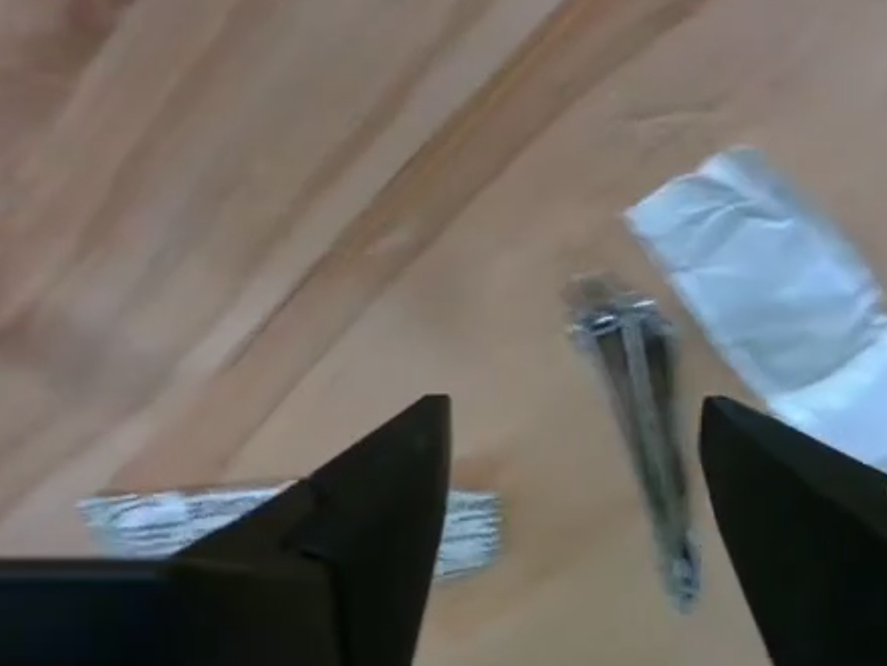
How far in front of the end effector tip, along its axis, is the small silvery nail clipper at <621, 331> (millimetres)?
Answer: 17 mm
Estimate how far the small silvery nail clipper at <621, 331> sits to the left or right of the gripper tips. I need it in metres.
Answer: right 0.010 m
